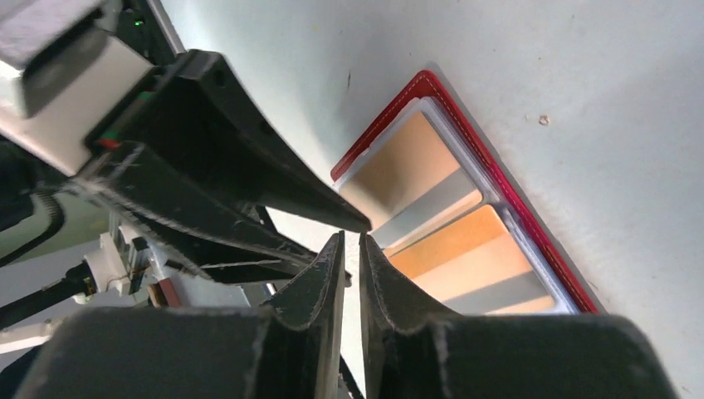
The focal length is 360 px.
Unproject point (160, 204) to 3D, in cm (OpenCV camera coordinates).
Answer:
(-7.9, 0.2, 14.4)

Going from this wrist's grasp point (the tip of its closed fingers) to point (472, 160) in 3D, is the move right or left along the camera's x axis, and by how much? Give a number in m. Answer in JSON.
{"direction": "right", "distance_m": 0.056}

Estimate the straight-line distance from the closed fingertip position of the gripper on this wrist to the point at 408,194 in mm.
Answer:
60

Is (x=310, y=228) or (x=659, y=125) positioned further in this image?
(x=310, y=228)

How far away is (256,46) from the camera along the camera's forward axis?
0.280 m

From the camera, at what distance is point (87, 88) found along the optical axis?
14.2 cm

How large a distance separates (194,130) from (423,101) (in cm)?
11.3

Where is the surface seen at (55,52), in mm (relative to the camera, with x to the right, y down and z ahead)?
(-107, -52, 126)

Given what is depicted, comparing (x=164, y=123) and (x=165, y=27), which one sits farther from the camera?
(x=165, y=27)

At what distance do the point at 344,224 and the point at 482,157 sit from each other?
3.24 inches

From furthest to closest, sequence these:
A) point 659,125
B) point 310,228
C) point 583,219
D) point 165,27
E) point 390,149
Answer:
point 165,27 → point 310,228 → point 390,149 → point 583,219 → point 659,125

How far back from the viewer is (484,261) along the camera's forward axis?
175 millimetres

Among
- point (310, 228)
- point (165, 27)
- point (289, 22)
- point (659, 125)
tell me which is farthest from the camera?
point (165, 27)

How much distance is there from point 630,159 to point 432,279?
11.0cm

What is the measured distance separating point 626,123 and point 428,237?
0.101 m

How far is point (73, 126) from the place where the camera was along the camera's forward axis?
0.140 metres

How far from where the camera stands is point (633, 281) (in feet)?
0.464

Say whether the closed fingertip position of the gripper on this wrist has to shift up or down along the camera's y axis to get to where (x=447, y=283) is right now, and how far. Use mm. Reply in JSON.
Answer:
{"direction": "down", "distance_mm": 29}

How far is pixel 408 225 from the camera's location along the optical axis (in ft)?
0.665

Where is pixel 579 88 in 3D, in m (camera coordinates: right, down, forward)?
(0.086, -0.043, 0.136)

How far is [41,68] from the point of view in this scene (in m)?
0.125

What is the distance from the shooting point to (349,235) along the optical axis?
26.3 cm

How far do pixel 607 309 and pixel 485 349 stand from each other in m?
0.157

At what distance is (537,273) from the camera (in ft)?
0.521

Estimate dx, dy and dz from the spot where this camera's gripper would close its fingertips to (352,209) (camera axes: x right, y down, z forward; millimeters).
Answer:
(0, -11, 47)

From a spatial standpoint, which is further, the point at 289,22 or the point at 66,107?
the point at 289,22

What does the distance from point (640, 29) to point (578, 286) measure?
0.332 feet
